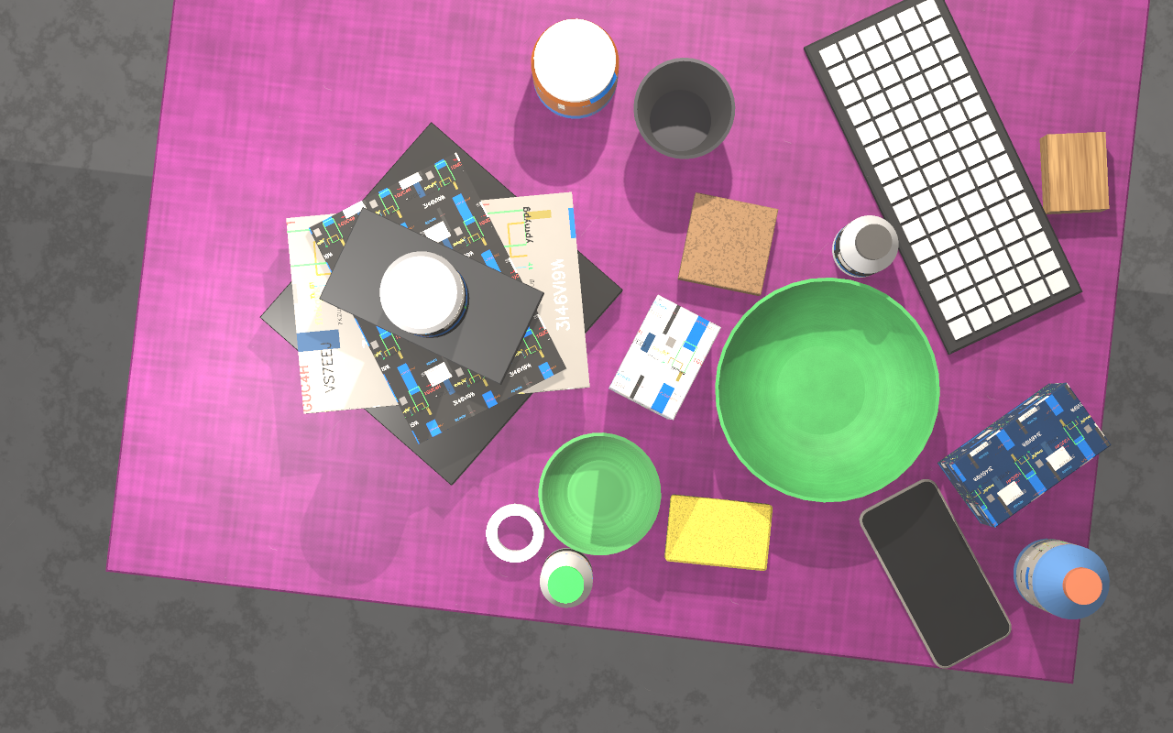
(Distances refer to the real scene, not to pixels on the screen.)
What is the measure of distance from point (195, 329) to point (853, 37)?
2.091 ft

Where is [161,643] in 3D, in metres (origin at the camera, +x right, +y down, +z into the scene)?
(-0.517, 0.337, 2.960)

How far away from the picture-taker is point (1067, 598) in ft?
6.635

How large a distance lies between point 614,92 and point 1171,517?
114.9 cm

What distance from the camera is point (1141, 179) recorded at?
9.742ft

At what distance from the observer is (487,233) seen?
6.838ft

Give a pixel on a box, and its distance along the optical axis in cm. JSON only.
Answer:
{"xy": [487, 287], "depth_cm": 205.6}

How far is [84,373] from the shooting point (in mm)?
2966

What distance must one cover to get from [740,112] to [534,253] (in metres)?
0.233

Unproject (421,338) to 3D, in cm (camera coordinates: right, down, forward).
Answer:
(-14.0, -2.4, 205.5)

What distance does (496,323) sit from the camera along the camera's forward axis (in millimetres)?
2055

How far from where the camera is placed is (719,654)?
2.960 meters

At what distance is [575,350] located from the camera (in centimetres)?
209.3

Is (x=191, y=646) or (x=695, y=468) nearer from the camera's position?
(x=695, y=468)

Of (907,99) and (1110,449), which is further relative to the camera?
(1110,449)

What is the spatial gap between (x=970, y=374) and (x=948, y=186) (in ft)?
0.551

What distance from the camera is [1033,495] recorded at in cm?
207.4

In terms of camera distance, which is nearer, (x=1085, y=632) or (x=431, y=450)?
(x=431, y=450)
